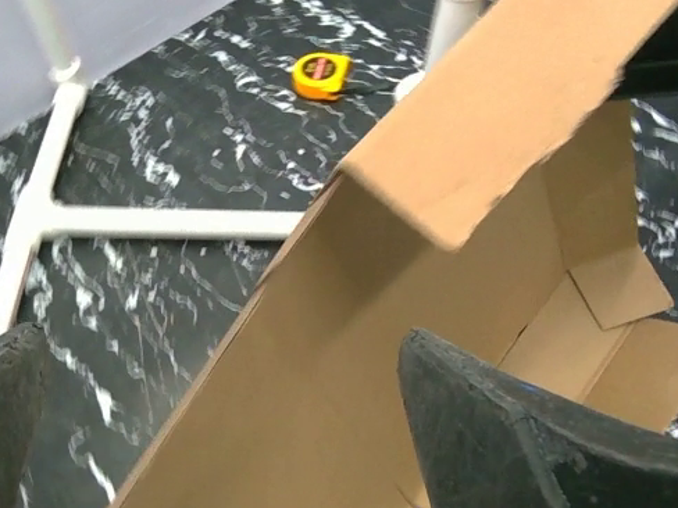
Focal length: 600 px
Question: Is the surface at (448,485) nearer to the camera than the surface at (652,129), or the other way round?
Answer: surface at (448,485)

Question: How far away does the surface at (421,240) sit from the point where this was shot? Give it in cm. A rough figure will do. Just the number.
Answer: 38

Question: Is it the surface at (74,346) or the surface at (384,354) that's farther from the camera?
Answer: surface at (74,346)

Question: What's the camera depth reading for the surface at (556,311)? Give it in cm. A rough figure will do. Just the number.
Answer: 54

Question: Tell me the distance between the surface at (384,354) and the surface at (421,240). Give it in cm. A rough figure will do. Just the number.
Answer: 7

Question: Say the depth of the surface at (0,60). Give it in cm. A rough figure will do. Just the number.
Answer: 60

